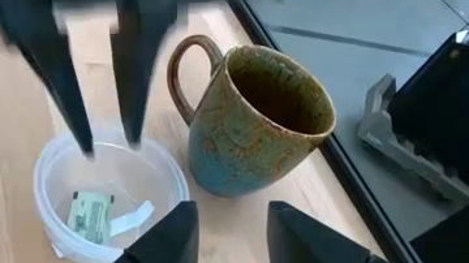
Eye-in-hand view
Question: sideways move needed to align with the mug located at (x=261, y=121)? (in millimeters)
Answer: Looks like 36 millimeters right.

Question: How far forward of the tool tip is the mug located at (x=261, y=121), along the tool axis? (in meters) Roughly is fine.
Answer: Roughly 0.18 meters.

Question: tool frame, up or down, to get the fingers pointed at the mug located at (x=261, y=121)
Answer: You'd move down.

